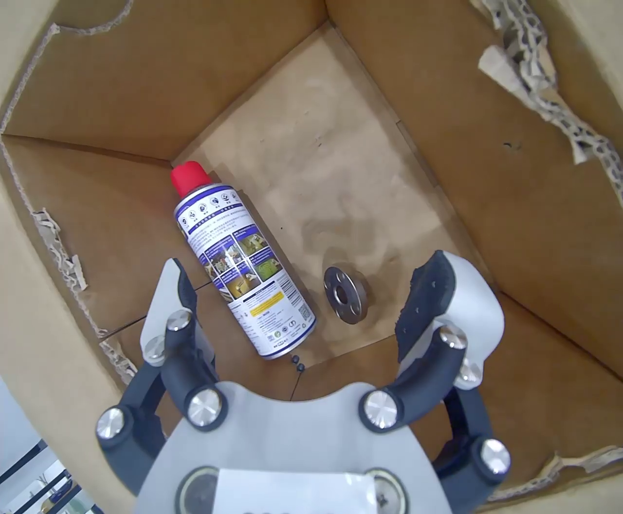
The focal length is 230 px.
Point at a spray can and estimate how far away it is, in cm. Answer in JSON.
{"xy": [219, 229], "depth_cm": 19.5}
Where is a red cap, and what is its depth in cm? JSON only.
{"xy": [189, 175], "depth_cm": 21.0}
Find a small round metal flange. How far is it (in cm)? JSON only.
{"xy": [344, 291], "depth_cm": 21.1}
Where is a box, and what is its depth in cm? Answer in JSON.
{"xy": [357, 125], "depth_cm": 21.0}
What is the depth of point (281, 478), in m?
0.046
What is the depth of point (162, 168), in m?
0.246
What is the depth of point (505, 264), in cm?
16.4
